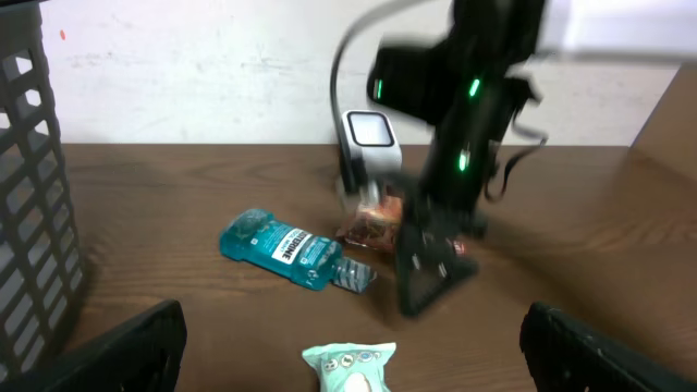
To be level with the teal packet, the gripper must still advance 137 mm.
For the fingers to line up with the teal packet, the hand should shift 3 mm left.
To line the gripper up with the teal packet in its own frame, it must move 190 mm down.
